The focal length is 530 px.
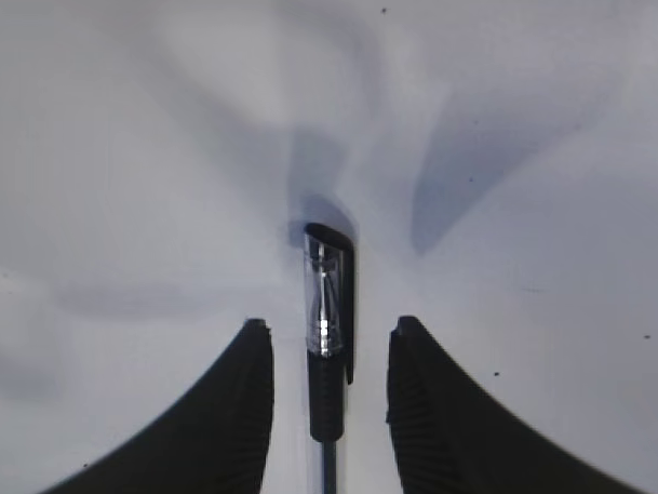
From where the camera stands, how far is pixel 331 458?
175mm

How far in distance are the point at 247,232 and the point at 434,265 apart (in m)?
0.051

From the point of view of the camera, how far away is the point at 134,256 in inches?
5.81

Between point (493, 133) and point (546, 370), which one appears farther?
point (546, 370)

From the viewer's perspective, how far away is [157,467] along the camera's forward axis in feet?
0.220

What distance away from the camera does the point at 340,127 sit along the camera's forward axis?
0.128 m

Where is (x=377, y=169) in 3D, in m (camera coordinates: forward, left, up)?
(0.132, -0.012, 0.019)

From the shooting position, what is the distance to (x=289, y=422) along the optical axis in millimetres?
171

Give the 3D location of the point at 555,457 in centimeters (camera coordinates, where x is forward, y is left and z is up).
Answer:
(6.9, -2.9, -2.7)

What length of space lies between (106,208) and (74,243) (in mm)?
15

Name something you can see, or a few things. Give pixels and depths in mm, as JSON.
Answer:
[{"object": "pen", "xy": [330, 306], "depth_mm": 142}]

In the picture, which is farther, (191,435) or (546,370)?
(546,370)

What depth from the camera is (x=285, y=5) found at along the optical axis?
11.7 cm

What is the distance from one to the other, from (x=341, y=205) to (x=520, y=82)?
0.169 feet

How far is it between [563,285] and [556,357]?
0.023 meters

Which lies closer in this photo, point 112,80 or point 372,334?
point 112,80

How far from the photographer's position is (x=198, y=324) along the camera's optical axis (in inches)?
6.15

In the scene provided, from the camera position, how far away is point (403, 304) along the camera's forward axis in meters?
0.149
